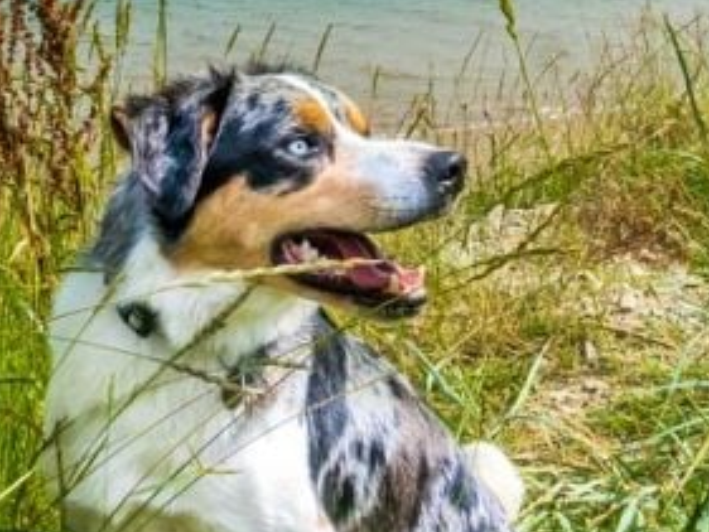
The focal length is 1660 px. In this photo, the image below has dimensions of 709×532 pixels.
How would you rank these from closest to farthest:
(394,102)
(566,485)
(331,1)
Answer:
1. (566,485)
2. (394,102)
3. (331,1)

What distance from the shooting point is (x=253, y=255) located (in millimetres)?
2754

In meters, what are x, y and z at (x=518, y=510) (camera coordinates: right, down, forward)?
(0.34, 0.50, 3.47)

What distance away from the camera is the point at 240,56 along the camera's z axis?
33.8 ft

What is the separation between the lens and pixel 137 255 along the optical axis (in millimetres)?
2761

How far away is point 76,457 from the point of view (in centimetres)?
267

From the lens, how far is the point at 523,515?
3561 millimetres

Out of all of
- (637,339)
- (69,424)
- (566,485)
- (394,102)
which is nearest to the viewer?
(69,424)

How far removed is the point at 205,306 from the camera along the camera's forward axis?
107 inches

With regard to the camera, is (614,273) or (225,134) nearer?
(225,134)

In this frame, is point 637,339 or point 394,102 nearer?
point 637,339

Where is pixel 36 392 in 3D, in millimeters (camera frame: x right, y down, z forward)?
(-609, 239, 3315)

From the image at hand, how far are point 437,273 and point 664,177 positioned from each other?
56.1 inches

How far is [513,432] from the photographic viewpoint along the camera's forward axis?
4.14 m

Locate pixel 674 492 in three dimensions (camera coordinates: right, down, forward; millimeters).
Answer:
(560, 397, 2904)

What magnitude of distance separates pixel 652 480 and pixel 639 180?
229 centimetres

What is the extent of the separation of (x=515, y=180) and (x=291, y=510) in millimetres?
3274

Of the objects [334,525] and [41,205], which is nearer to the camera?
[334,525]

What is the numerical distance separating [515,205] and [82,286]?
2.83 m

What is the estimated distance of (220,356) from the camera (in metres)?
2.76

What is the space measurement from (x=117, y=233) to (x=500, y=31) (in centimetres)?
857

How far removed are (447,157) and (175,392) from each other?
1.90ft

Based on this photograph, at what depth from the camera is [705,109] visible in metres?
6.30
